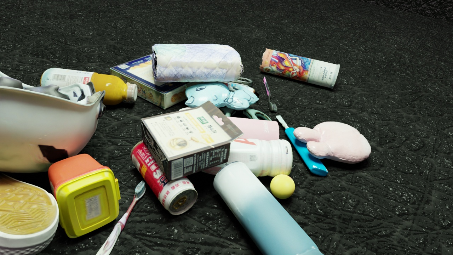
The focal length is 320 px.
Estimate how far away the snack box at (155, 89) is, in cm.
80.7
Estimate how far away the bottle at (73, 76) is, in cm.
69.4
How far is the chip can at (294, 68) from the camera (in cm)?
93.7
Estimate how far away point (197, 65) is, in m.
0.71
